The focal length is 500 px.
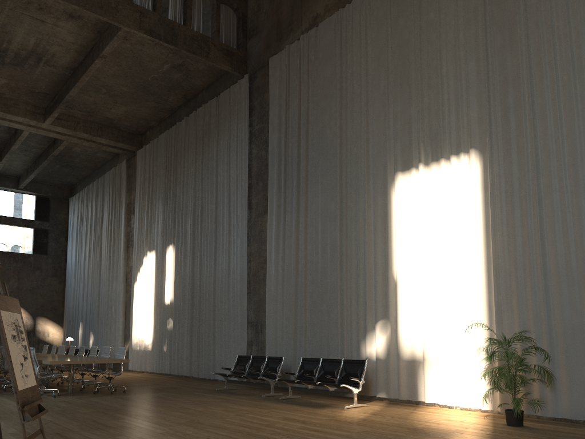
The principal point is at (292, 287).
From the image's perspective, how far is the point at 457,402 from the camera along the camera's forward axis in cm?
854

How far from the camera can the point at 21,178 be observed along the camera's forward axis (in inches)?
977

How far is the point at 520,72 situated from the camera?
8018 mm

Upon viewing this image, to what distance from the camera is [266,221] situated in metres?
13.3

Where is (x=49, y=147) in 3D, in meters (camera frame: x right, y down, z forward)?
(-10.17, -5.85, 21.05)

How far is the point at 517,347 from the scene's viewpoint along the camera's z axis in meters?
7.80

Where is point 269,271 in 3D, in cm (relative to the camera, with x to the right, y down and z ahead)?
(-57, -41, 1275)

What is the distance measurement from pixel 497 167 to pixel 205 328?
9.54m

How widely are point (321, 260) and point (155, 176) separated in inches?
386

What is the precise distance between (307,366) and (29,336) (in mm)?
20470

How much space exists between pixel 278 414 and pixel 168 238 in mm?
10783

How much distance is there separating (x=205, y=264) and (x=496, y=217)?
30.3 feet

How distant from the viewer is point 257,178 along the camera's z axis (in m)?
13.8

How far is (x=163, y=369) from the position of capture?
16992 millimetres

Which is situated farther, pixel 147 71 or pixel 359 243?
pixel 147 71

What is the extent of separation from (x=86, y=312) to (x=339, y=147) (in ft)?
54.8

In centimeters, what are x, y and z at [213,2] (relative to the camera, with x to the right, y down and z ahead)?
(-223, -803, 1417)

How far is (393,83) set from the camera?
10.0 m

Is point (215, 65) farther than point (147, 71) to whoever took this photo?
No

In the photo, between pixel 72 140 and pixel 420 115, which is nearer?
pixel 420 115

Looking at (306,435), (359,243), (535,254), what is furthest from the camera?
(359,243)

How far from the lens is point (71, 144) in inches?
832

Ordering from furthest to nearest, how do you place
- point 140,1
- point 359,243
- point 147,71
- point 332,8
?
point 147,71 → point 140,1 → point 332,8 → point 359,243
